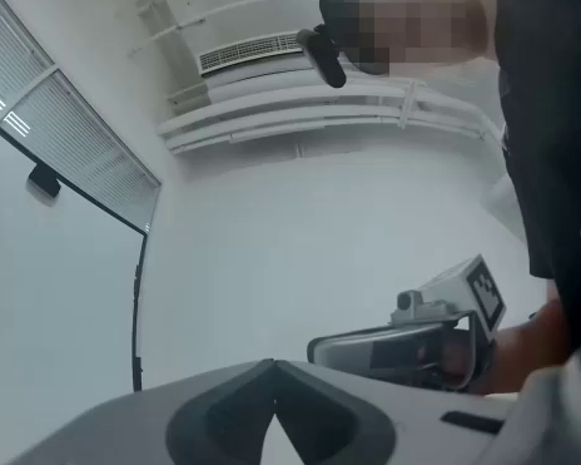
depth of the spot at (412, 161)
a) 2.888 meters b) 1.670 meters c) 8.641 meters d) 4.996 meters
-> b)
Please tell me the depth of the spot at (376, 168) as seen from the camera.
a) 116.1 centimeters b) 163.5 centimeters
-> b)
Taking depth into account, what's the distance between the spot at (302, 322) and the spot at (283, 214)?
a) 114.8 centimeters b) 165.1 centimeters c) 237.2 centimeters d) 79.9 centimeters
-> d)
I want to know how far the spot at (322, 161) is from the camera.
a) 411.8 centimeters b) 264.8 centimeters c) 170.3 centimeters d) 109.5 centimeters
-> c)
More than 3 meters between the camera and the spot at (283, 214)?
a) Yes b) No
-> b)
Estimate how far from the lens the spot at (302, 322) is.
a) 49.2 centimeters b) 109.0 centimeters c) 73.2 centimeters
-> b)
